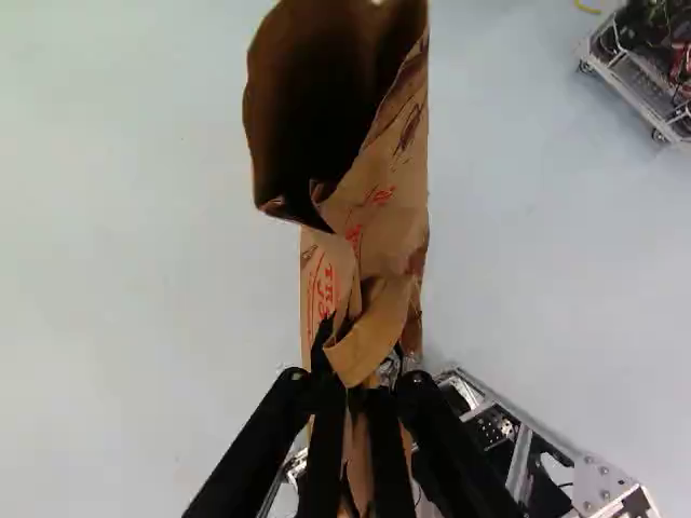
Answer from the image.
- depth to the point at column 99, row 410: 76.5 centimeters
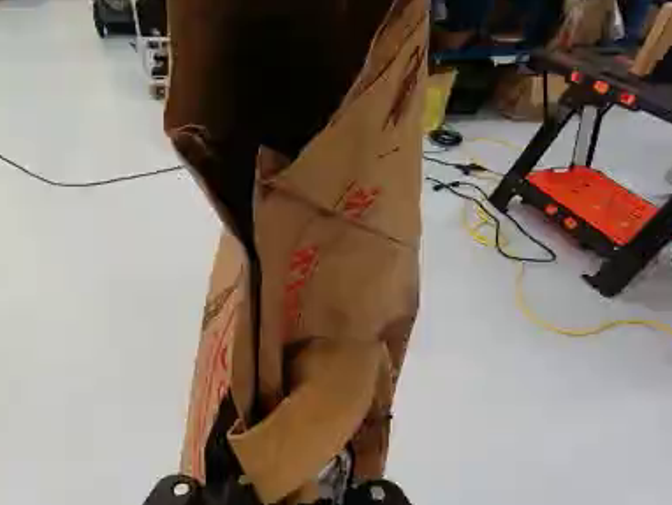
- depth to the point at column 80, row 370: 107.7 centimeters
